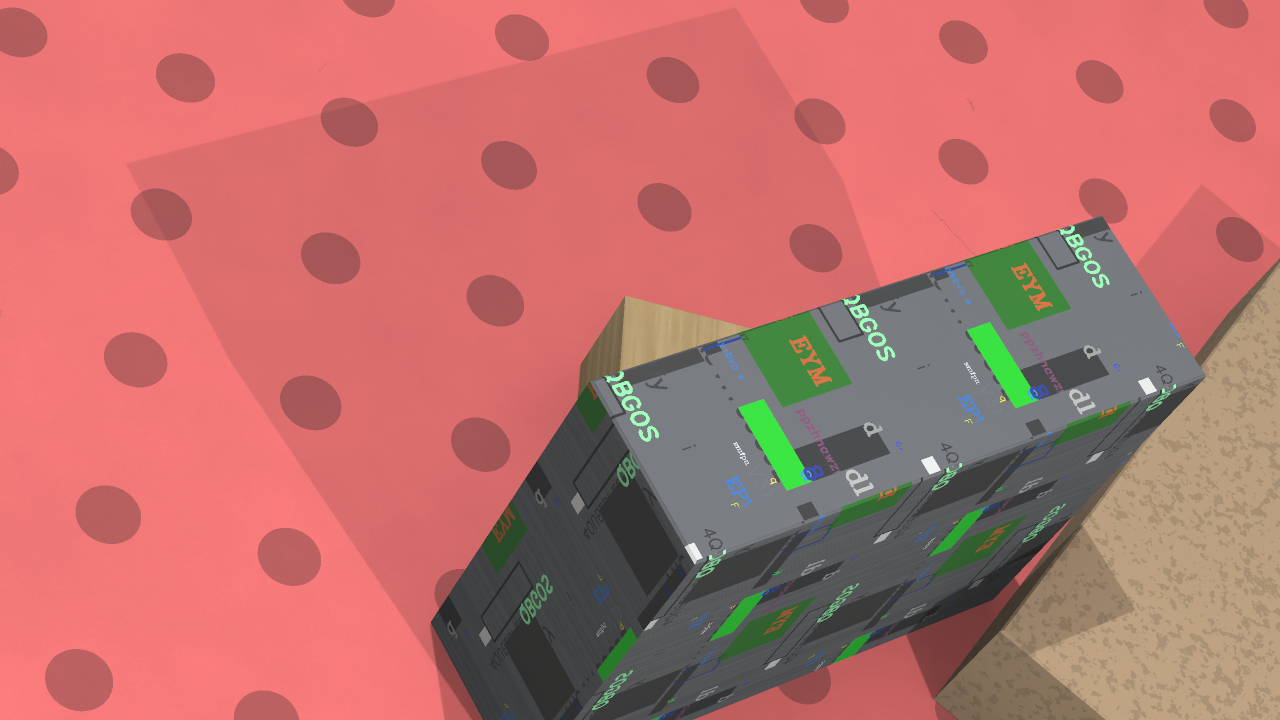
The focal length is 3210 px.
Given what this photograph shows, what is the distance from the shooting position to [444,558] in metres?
0.987

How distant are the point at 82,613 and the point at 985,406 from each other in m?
0.268

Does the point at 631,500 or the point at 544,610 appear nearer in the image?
the point at 631,500

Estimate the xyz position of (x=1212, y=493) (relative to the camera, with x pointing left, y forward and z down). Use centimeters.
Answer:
(-18.6, 104.4, 4.3)

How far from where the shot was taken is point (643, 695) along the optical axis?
0.931 meters

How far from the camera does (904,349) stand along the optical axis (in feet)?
2.962

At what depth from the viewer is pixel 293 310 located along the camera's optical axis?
1015 mm

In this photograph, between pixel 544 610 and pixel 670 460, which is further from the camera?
pixel 544 610

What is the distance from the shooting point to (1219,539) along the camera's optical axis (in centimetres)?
103.5

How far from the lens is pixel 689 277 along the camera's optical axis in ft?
3.540

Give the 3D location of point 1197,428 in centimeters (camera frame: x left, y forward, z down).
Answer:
(-18.4, 105.6, 2.3)

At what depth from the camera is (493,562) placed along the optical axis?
93.0 cm

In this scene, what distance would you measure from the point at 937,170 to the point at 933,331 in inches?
9.57

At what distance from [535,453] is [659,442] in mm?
168

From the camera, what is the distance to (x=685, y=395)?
0.867m

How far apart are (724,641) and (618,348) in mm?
119

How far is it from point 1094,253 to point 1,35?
357mm

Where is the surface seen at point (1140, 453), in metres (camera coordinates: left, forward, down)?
(-0.163, 1.042, 0.030)

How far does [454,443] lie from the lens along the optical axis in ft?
3.315

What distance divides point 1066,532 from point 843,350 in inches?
7.35
